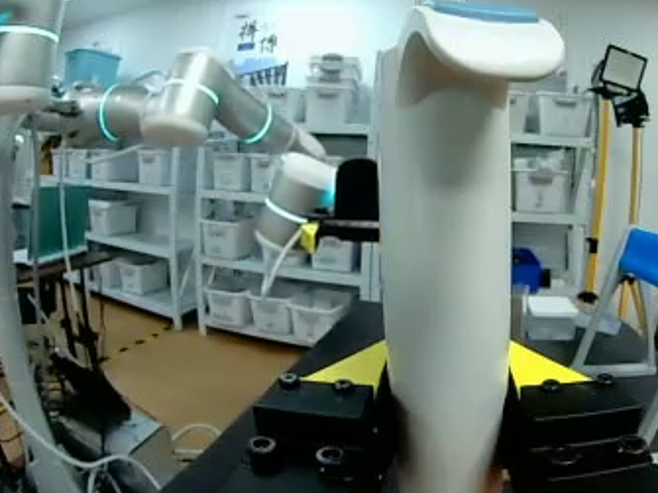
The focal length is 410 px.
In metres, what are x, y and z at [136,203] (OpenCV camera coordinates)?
(-1.735, -0.315, 3.389)

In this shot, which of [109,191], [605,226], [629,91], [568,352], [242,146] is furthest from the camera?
[109,191]

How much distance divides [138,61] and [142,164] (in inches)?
53.94

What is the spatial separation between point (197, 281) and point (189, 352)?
49.3cm

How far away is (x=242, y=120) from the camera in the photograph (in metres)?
0.886

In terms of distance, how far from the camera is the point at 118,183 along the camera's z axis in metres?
2.883

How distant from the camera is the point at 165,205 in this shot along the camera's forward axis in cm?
333.6

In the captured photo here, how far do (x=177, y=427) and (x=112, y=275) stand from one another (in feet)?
6.303

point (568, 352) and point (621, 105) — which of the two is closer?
point (568, 352)

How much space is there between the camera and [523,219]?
196.2cm

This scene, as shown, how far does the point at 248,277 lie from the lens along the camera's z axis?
2896 millimetres

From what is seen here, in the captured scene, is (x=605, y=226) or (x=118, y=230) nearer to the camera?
(x=605, y=226)

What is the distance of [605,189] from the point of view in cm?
218.5

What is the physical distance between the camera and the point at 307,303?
8.233 feet

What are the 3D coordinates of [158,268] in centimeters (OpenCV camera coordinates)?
(-139.7, 20.2, 315.5)

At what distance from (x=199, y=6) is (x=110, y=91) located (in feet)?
9.679

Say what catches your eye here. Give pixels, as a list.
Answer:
- pipette (452, 285)

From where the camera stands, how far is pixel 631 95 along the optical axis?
1599 mm
